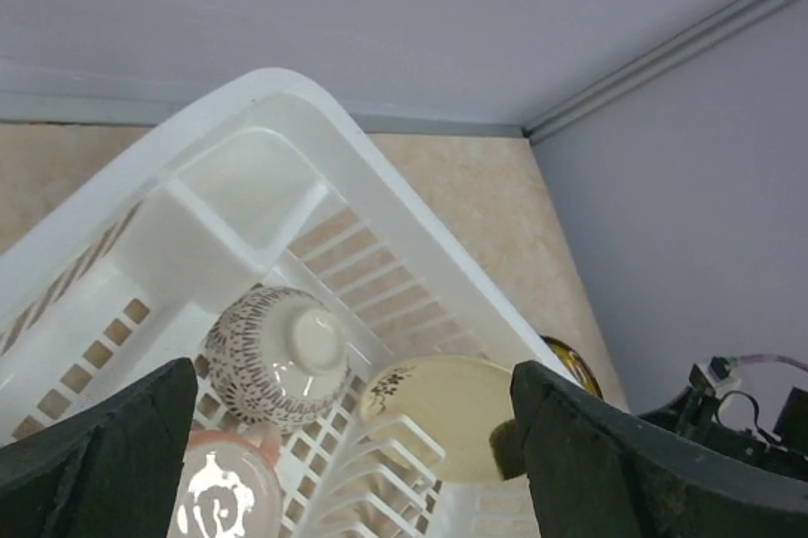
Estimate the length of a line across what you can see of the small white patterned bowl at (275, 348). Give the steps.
Physical span ~ 9.9 cm
Edge pixels: (239, 416), (316, 300)
Apparent span = sqrt((316 - 239)**2 + (416 - 300)**2) = 139 px
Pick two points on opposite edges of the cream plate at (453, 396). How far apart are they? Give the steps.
Physical span ~ 10.7 cm
Edge pixels: (362, 395), (495, 427)
Apparent span = sqrt((495 - 362)**2 + (427 - 395)**2) = 137 px
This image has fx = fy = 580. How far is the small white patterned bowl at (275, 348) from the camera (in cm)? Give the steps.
Depth = focal length * physical span / apparent span = 580 * 9.9 / 139 = 41.3 cm
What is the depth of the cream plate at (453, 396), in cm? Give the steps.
Depth = focal length * physical span / apparent span = 580 * 10.7 / 137 = 45.3 cm
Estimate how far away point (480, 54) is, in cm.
60.8
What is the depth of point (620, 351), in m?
0.862
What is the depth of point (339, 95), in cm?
59.9
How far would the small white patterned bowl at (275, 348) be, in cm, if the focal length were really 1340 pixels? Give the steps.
Depth = focal length * physical span / apparent span = 1340 * 9.9 / 139 = 95.4 cm
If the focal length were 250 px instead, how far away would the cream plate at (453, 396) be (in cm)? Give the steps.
Depth = focal length * physical span / apparent span = 250 * 10.7 / 137 = 19.5 cm
